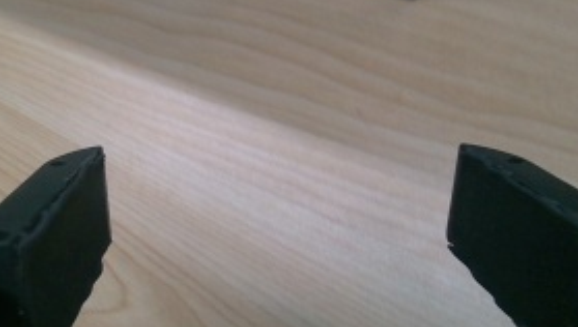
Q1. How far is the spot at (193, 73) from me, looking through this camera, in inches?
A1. 7.6 inches

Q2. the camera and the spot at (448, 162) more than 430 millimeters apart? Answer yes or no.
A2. no

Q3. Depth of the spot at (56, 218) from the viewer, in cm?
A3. 6.9 centimeters

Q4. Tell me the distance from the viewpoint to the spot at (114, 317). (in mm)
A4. 137 millimeters

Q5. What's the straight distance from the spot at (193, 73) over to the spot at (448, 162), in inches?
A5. 4.3 inches

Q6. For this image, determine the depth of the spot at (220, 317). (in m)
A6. 0.139 meters

